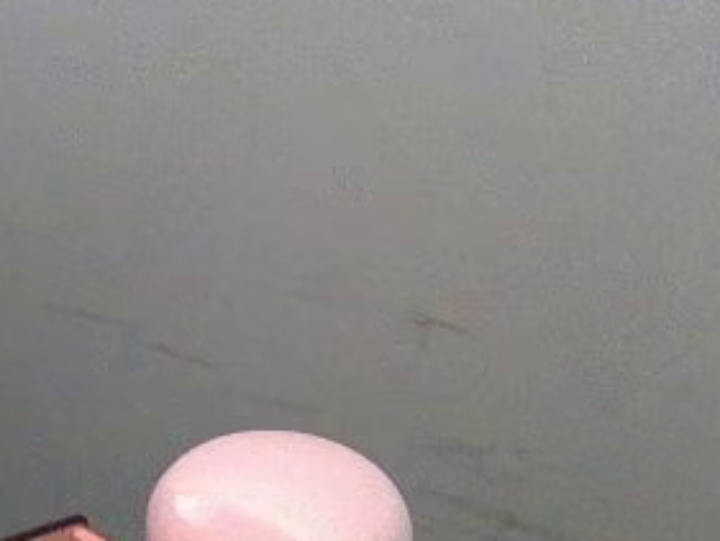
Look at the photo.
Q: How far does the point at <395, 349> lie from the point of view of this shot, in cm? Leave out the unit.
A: 35.6
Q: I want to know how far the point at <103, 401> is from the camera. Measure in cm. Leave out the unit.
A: 44.7
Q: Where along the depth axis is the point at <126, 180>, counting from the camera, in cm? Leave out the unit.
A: 41.7
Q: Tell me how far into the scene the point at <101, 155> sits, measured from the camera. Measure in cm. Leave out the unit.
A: 42.4
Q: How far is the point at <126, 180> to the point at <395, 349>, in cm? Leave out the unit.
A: 14.1
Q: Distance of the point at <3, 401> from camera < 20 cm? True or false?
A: false
